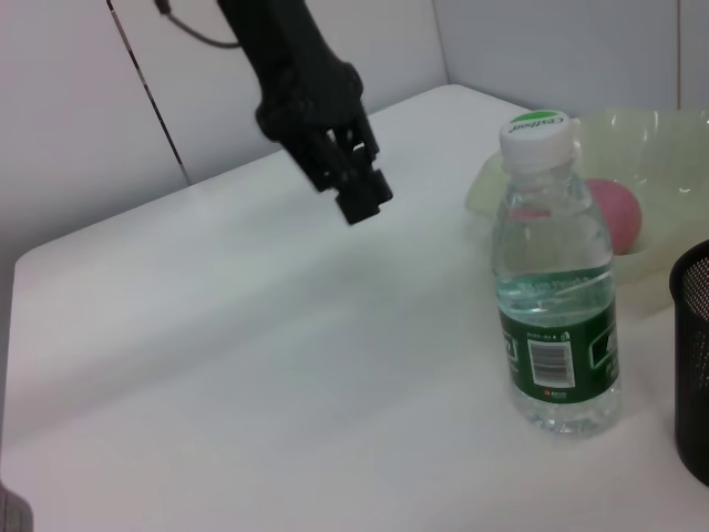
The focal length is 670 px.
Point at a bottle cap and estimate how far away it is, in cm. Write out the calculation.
Position in the image: (537, 139)
Opposite edges: (500, 147), (571, 135)
Size in the image = sqrt((571 - 500)^2 + (147 - 135)^2) = 72 px
Real size: about 3.1 cm
Distance from the camera = focal length * real size / size in the image = 670 * 3.1 / 72 = 28.8 cm
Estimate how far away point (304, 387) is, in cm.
47.3
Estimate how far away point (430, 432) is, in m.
0.408
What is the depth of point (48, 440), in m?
0.495
